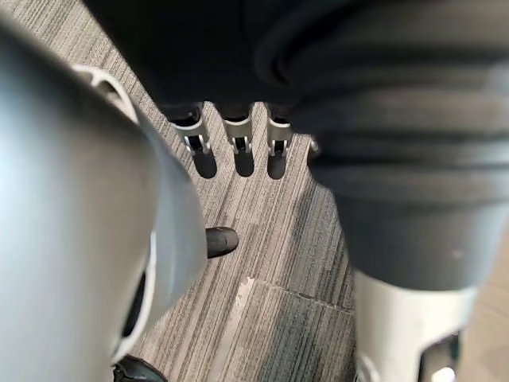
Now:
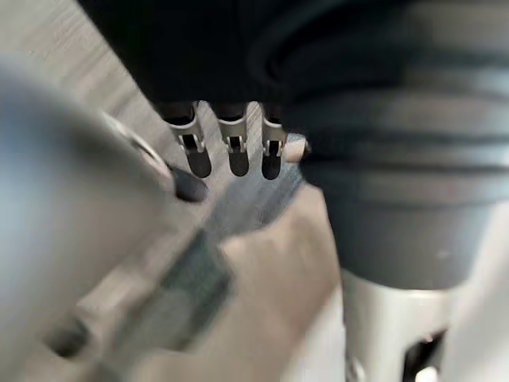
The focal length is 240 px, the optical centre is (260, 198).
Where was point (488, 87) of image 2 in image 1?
moved
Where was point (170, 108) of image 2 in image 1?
on the gripper
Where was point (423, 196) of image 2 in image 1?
moved
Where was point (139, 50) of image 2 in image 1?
on the gripper
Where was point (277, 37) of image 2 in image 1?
on the gripper
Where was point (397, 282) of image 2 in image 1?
on the gripper
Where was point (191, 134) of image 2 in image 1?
on the gripper
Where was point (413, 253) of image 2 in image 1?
moved
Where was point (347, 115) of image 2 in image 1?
on the gripper
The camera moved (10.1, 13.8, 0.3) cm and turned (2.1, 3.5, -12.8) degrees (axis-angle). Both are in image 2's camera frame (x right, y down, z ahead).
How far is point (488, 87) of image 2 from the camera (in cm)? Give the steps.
Same point in image 1: it moved, so can't triangulate
Estimated depth ≈ 4.5 cm
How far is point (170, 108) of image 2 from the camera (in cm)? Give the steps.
Same point in image 1: it moves with the camera, so can't triangulate
Estimated depth ≈ 11.2 cm
